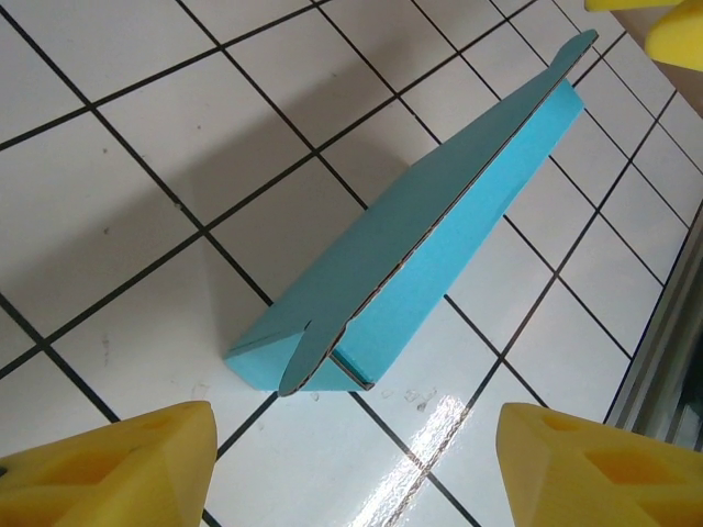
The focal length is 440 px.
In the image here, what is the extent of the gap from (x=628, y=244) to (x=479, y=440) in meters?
0.263

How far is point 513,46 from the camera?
0.444 metres

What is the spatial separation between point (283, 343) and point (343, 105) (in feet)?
0.755

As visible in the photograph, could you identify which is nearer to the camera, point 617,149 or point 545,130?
point 545,130

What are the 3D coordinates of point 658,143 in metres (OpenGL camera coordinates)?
(0.357, 0.142, -0.497)

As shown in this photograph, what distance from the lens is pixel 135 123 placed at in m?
0.265

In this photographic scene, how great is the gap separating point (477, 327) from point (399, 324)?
7.56 inches

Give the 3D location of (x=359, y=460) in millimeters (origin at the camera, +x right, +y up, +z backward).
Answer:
(6, -114, -254)

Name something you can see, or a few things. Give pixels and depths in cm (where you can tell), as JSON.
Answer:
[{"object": "small rounded ear", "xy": [305, 354], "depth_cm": 12.3}, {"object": "box", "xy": [439, 231]}]

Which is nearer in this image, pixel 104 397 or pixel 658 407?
pixel 104 397

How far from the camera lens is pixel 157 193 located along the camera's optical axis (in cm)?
25.7

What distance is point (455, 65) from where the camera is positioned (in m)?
0.399

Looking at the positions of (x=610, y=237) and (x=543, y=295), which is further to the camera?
(x=610, y=237)

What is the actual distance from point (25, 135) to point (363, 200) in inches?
8.06

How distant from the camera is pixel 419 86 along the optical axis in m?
0.371

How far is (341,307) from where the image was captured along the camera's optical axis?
0.430 ft

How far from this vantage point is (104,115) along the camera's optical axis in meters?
0.259

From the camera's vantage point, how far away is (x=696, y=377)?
38.4cm
